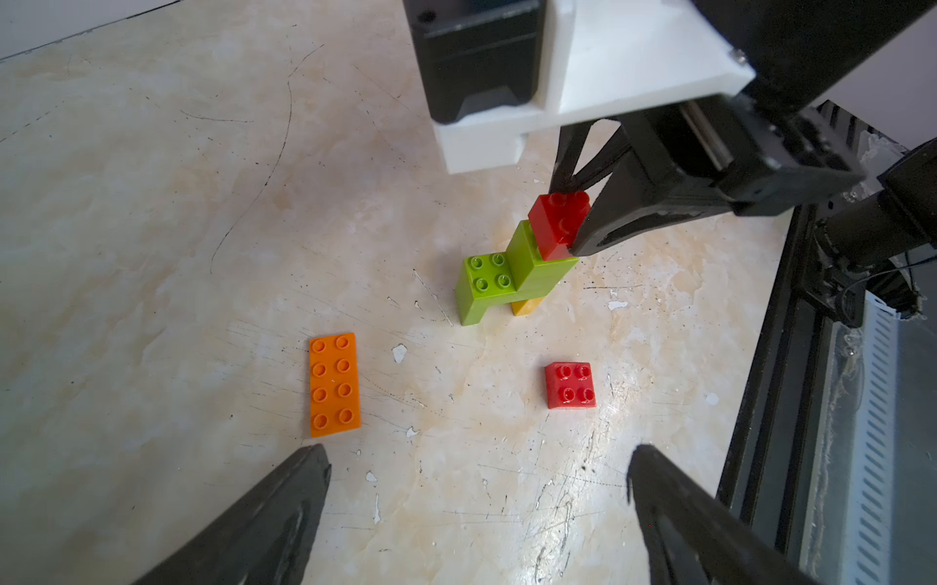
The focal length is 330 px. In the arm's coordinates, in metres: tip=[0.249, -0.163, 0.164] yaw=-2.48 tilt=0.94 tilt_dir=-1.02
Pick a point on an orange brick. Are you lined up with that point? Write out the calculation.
Orange brick: pixel (333, 354)
Spot straight below the gripper: (439, 458)
Error right in the image ≈ -0.081 m
Error up in the image ≈ 0.064 m
Image right, in the arm's axes = (cos(yaw), sin(yaw)) = (cos(-2.48), sin(-2.48)) = (-0.789, -0.614)
Image up, in the arm's axes = (-sin(yaw), cos(yaw)) = (0.614, -0.789)
Move = error right × image right + error up × image up = -0.081 × (-0.789, -0.614) + 0.064 × (0.614, -0.789) = (0.103, -0.001) m
Goal = tip + move = (0.249, -0.163) + (0.103, -0.001) = (0.352, -0.164) m
Length of the move = √(0.103² + (-0.001)²) = 0.103 m
Lined up (within 0.02 m)? 0.103 ≥ 0.02, so no
